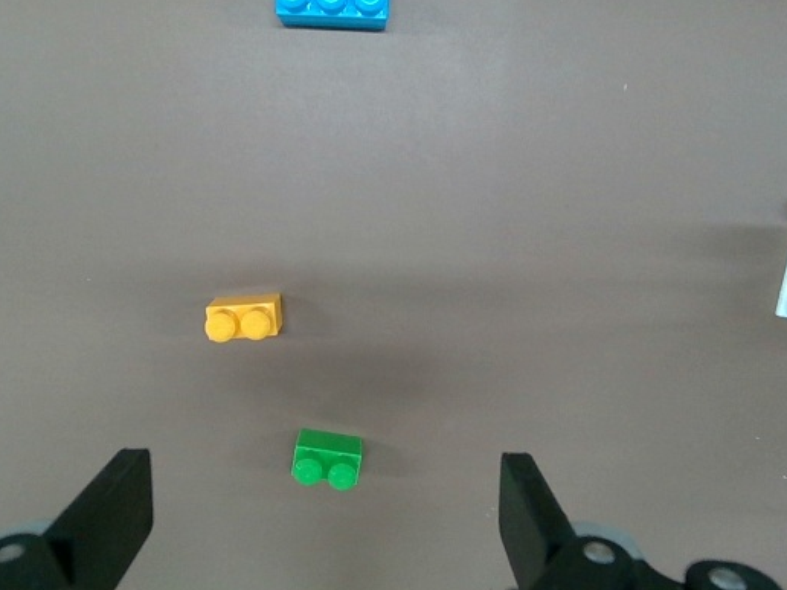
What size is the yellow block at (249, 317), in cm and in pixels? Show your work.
Actual span: about 6.7 cm
Edge pixels: (206, 321), (282, 315)
Span in the image = sqrt((282 - 206)^2 + (321 - 315)^2) = 76 px
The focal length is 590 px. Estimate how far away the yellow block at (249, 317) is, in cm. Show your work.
Distance = focal length * actual span / span in the image = 590 * 6.7 / 76 = 52.0 cm
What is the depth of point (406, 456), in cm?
59.3
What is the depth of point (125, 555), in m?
0.143
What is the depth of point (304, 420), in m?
0.585
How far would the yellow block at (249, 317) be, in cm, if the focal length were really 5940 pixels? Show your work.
Distance = focal length * actual span / span in the image = 5940 * 6.7 / 76 = 523.7 cm
